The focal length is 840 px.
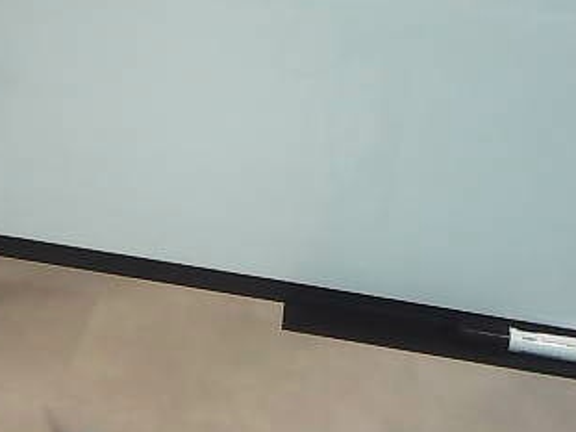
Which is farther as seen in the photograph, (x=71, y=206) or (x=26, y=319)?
(x=26, y=319)

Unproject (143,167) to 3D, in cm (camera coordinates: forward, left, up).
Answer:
(52.3, 9.1, 3.0)

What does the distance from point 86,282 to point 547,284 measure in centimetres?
129.1

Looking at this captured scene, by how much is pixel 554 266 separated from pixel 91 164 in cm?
29.1

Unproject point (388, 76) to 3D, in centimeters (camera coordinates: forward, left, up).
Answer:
(48.6, -5.7, 8.0)

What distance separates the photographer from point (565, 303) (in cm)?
54.8

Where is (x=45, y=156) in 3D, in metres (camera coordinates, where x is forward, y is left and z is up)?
(0.524, 0.155, 0.037)

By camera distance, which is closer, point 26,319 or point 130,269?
point 130,269

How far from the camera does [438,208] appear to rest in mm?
523

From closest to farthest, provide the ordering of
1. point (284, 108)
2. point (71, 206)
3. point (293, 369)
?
point (284, 108), point (71, 206), point (293, 369)

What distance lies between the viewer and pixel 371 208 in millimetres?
527

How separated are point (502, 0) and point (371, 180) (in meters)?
0.128

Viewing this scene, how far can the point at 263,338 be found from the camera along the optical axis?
1621 mm

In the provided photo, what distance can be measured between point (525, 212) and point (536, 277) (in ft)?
0.148

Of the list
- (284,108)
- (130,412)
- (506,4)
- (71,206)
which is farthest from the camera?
(130,412)

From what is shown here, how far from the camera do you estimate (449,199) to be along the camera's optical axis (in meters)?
0.520

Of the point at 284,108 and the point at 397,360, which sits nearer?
the point at 284,108

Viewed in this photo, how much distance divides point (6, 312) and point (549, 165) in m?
1.290

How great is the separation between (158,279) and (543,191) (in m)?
0.246

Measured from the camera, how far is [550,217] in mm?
521

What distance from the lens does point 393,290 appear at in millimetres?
552

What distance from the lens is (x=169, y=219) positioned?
0.539 m

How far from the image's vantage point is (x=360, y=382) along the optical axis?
155.2 cm
